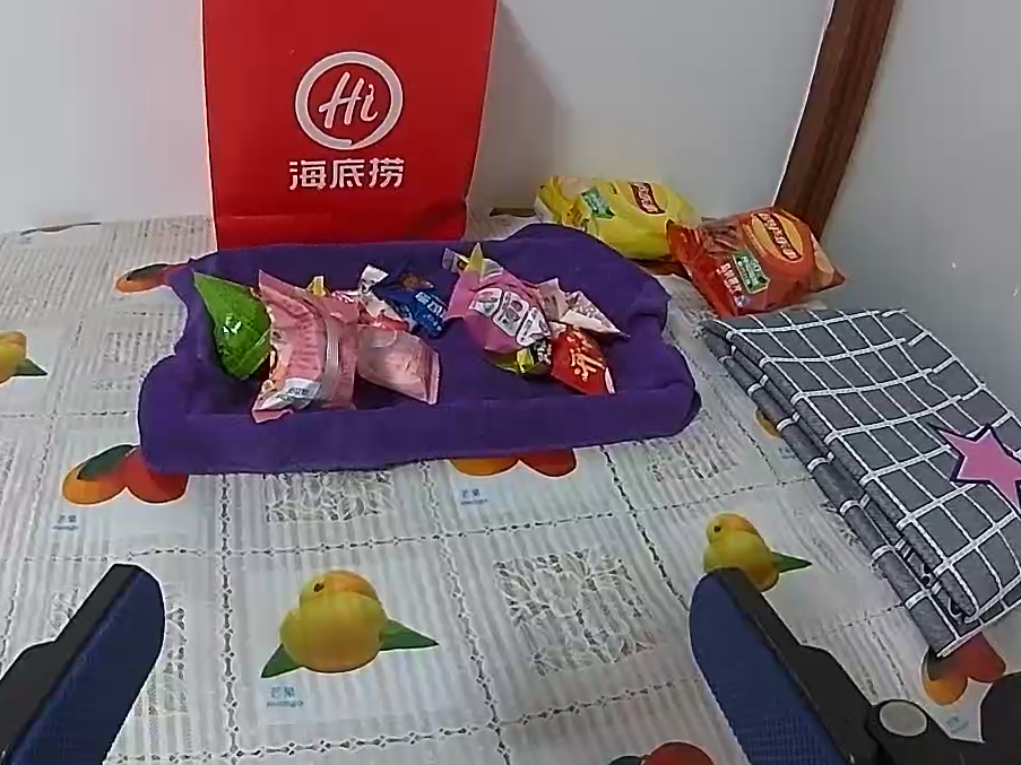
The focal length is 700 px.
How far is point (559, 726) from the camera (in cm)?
30.0
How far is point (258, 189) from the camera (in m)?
0.55
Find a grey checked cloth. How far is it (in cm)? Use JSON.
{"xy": [937, 476], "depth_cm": 41.8}
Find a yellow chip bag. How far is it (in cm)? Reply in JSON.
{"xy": [630, 216], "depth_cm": 65.9}
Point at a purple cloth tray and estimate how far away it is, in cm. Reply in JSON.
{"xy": [197, 425], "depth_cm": 38.9}
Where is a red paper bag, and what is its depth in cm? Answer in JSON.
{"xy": [347, 58], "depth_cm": 49.1}
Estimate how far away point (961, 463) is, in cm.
43.1
